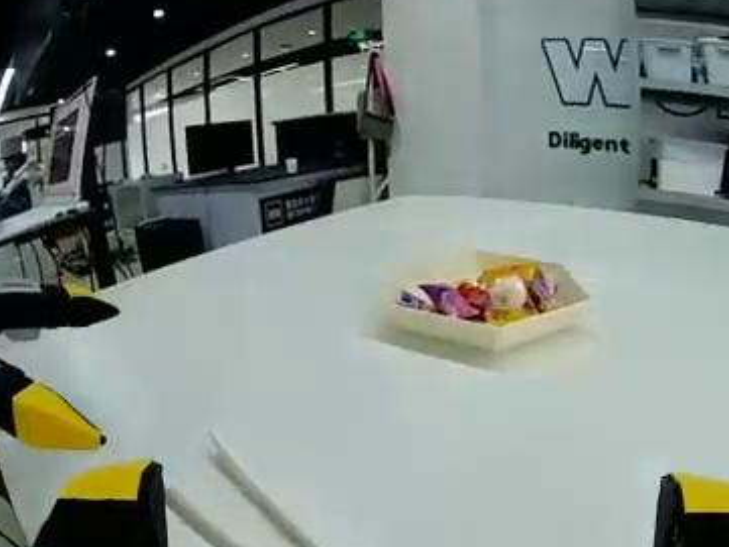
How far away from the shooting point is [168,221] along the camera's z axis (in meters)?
2.522

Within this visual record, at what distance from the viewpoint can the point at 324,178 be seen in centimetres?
257.3

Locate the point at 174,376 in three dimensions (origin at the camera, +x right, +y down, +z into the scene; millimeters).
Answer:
(-168, 89, 342)

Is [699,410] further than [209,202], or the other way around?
[209,202]

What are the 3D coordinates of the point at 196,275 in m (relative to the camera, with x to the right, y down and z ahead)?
(-0.261, 0.002, 0.628)

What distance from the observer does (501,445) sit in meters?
0.236

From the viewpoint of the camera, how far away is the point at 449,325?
0.348 m

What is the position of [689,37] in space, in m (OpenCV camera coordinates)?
(1.850, -1.421, 1.658)

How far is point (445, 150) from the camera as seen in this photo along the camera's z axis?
2613 millimetres

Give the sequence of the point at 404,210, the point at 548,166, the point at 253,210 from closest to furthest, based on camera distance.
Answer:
1. the point at 404,210
2. the point at 253,210
3. the point at 548,166

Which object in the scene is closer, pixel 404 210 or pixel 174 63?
pixel 404 210

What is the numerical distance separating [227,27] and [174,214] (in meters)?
2.609

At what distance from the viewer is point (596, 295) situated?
442 mm

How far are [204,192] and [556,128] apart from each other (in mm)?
2236

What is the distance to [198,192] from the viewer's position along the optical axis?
2479 mm

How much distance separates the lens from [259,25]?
12.715 feet

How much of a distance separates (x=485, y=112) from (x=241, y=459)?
2671mm

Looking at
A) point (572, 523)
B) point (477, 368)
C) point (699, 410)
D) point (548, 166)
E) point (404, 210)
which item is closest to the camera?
point (572, 523)

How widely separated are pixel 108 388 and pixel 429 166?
2601 millimetres

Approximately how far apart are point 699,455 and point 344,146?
115.48 inches

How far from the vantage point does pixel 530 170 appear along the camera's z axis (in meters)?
2.603

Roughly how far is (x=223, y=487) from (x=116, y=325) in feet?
1.097

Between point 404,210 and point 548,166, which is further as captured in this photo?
point 548,166
